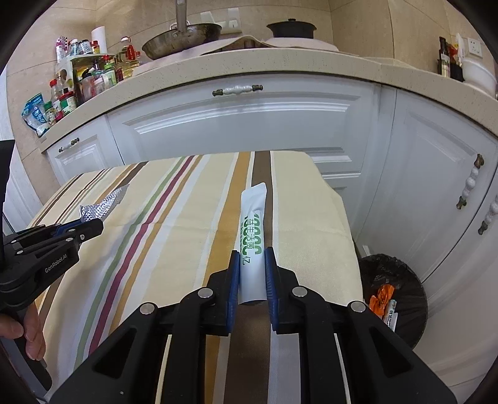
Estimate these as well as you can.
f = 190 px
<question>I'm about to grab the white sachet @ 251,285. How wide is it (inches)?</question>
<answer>0.6 inches</answer>
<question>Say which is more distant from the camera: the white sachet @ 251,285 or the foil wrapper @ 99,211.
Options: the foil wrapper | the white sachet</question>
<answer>the foil wrapper</answer>
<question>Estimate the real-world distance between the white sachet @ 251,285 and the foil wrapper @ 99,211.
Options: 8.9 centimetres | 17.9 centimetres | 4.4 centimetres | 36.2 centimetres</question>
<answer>17.9 centimetres</answer>
